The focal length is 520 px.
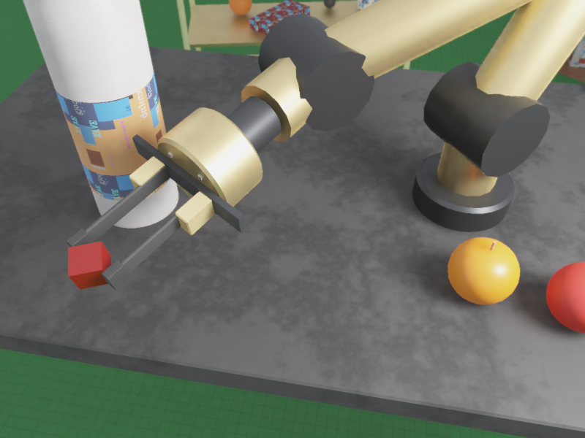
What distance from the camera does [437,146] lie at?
0.660m

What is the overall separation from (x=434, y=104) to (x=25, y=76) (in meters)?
2.265

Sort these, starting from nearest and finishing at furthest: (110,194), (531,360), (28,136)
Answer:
(531,360) < (110,194) < (28,136)

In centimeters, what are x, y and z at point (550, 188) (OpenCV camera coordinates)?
(29.9, -3.5, 60.4)

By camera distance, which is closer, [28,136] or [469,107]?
[469,107]

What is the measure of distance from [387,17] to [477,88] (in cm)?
11.1

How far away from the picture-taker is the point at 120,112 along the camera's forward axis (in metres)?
0.461

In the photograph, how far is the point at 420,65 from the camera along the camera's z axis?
236.3 centimetres

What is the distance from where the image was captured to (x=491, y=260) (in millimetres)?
452

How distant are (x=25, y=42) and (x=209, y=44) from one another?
1372 mm

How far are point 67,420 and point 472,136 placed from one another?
1.124 meters

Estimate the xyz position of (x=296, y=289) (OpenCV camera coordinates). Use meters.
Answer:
(0.004, 0.068, 0.499)

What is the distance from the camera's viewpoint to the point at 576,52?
2291mm

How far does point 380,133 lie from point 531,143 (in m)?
0.217

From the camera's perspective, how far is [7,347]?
48.0cm

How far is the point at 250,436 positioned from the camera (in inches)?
46.02

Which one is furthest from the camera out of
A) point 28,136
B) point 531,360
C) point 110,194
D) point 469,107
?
point 28,136

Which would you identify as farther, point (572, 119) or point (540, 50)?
point (572, 119)

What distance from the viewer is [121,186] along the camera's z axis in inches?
20.28

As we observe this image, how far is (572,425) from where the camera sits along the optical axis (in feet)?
1.331

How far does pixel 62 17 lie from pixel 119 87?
0.230 feet

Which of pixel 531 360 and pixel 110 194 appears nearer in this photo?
pixel 531 360

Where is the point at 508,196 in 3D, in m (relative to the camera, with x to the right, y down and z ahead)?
(0.225, -0.024, 0.543)
